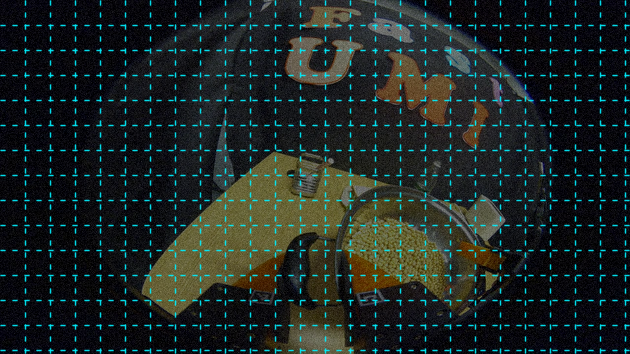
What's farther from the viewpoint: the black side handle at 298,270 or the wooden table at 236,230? the wooden table
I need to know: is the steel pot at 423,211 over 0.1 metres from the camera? yes
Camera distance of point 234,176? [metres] 0.803 metres
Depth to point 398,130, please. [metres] 0.573 metres
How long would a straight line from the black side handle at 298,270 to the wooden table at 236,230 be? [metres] 0.231 metres
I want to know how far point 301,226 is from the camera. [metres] 0.334 metres
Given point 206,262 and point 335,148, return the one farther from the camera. point 335,148
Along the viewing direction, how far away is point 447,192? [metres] 0.669 metres
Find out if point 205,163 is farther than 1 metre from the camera no
